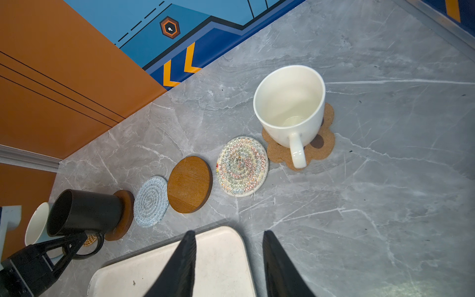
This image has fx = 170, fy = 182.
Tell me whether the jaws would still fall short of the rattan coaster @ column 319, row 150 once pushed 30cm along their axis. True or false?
false
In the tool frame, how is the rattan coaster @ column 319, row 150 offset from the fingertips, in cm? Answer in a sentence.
The TCP reaches the rattan coaster @ column 319, row 150 after a tool-frame translation of 14cm right, 4cm down and 16cm forward.
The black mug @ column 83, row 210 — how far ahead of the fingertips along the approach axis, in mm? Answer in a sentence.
Only counting the approach direction, the black mug @ column 83, row 210 is forward of the fingertip plane by 172mm.
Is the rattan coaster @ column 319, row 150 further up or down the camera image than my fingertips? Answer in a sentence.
The rattan coaster @ column 319, row 150 is further up in the camera image.
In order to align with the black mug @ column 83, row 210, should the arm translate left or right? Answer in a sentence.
In the photo, the black mug @ column 83, row 210 is found to the left of the gripper.
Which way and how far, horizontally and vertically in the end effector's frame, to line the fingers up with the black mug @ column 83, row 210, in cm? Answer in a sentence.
To center the black mug @ column 83, row 210 on the tool axis, the gripper moves 28cm left and 16cm down.
